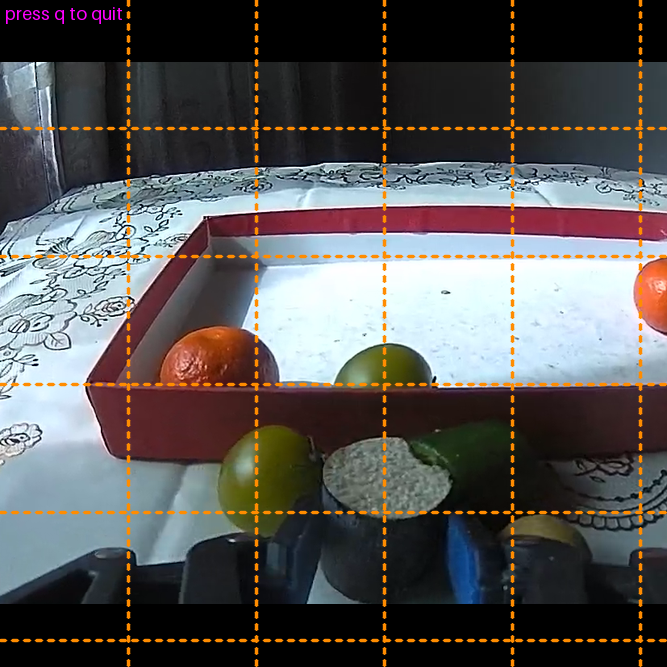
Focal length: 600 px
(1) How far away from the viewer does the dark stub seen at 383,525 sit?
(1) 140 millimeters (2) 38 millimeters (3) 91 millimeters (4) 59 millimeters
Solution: 1
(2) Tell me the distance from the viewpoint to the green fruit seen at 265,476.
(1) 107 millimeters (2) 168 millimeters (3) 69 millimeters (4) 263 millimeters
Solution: 2
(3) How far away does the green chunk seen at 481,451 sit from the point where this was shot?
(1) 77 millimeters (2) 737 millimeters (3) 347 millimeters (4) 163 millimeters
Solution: 4
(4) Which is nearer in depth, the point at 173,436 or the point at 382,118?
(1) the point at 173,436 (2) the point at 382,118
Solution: 1
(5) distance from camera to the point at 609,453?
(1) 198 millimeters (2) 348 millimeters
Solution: 1
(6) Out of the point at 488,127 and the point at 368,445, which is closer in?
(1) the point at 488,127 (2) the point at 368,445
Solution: 2
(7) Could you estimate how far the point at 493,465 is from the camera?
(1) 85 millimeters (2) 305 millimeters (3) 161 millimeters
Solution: 3
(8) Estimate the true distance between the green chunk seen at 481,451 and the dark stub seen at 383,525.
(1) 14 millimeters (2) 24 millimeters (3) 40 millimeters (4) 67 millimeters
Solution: 3
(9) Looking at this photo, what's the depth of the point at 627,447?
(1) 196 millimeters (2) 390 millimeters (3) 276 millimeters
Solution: 1
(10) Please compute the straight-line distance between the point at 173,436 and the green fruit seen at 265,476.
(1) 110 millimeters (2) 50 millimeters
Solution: 2
